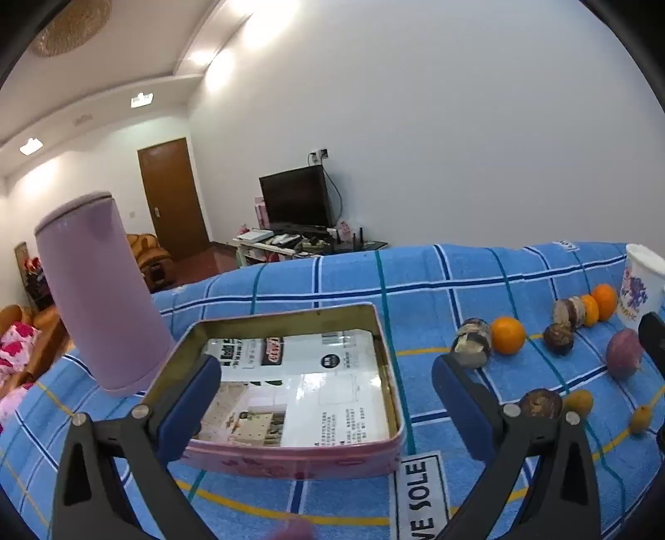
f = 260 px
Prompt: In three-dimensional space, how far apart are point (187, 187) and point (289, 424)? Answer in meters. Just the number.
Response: 4.53

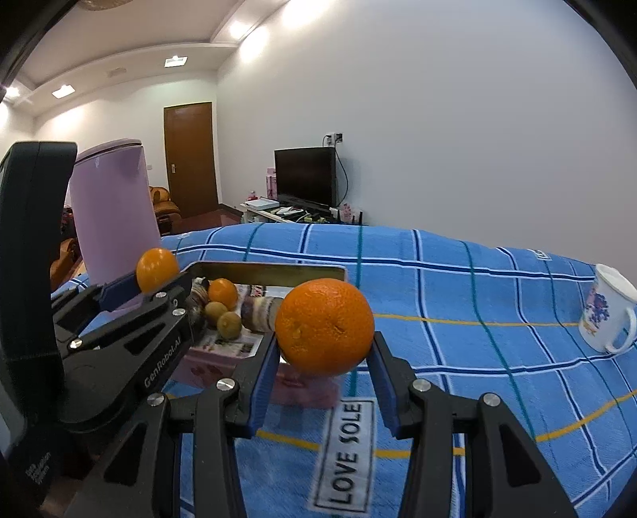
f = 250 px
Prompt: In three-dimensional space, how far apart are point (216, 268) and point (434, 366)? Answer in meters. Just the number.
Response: 0.28

